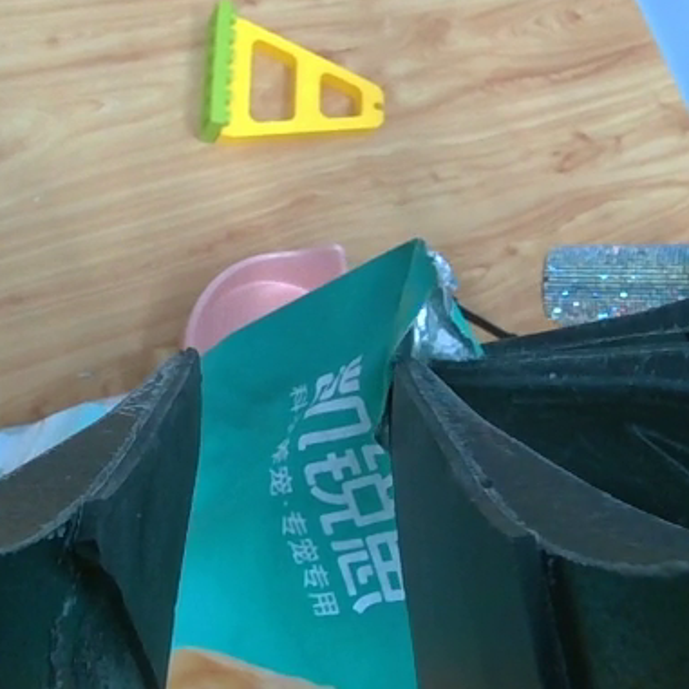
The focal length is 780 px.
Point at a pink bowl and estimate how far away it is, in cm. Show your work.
Location: (273, 277)
Edges: (186, 326), (328, 246)
Apparent size = √((328 − 186)² + (326 − 246)²) = 163 px
Physical size ≈ 9.7 cm
Depth = focal length × physical size / apparent size = 780 × 9.7 / 163 = 46.4 cm
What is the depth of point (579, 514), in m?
0.077
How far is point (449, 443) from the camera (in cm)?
9.8
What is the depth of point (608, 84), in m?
0.703
